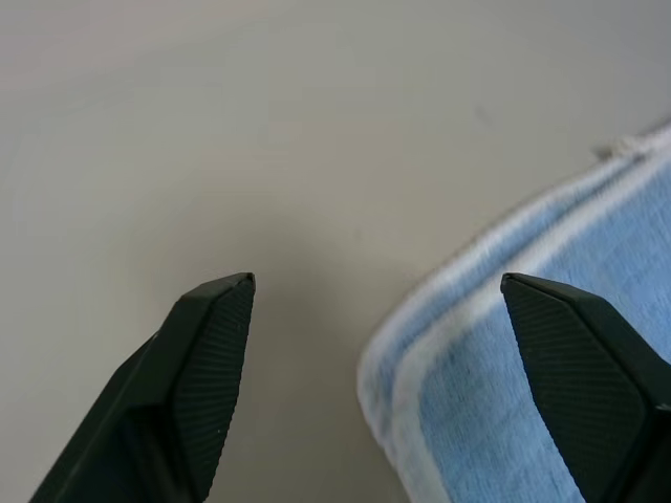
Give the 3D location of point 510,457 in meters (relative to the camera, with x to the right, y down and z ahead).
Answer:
(0.048, 0.056, 0.112)

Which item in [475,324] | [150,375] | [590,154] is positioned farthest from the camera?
[590,154]

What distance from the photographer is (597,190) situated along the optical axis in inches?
6.53

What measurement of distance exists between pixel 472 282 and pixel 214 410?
0.093 meters

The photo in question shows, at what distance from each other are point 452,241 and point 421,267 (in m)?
0.017

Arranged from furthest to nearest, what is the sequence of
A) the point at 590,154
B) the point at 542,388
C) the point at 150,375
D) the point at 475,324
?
the point at 590,154, the point at 475,324, the point at 542,388, the point at 150,375

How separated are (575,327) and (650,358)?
0.46 inches

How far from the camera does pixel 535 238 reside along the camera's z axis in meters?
0.150

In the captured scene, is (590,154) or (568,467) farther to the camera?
(590,154)

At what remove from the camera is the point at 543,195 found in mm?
163

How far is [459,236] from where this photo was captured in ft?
0.485

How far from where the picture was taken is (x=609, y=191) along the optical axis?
0.536 feet

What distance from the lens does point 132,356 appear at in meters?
0.065

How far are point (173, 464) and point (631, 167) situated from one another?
0.200m

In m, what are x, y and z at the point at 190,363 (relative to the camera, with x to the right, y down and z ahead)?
(-0.023, 0.017, 0.064)

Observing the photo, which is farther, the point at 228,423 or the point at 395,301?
the point at 395,301

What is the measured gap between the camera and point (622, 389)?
0.206 ft

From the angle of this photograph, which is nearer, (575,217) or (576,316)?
(576,316)

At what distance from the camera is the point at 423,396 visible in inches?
4.53

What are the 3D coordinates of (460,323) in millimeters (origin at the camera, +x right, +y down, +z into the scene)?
(38, 21, 126)

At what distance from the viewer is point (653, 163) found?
0.173 m

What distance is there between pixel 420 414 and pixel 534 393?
0.114 feet

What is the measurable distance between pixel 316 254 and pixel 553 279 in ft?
0.273
